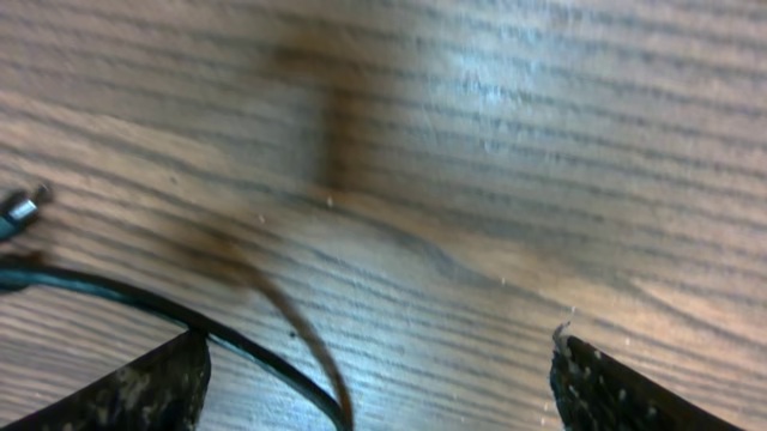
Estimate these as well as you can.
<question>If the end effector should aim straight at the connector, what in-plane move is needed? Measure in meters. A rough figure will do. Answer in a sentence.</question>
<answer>Lining the jaws up with the connector requires a translation of 0.10 m left and 0.03 m up.</answer>
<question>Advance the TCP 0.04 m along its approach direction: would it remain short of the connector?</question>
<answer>nope</answer>
